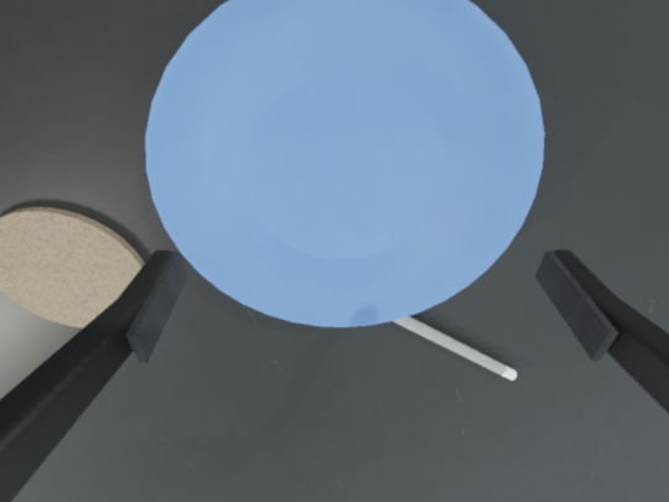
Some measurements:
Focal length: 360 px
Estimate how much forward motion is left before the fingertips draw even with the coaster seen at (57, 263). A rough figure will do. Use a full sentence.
The fingertips would come level with the coaster seen at (57, 263) after a forward move of 7cm.
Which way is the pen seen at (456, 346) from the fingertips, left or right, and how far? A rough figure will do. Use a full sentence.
The lateral offset of the pen seen at (456, 346) from the gripper fingertips is 7cm to the right.
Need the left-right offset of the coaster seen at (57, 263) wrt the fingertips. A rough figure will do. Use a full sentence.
To be in line with the coaster seen at (57, 263), the fingertips should slide 16cm to the left.
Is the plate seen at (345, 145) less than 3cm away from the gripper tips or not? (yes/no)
No
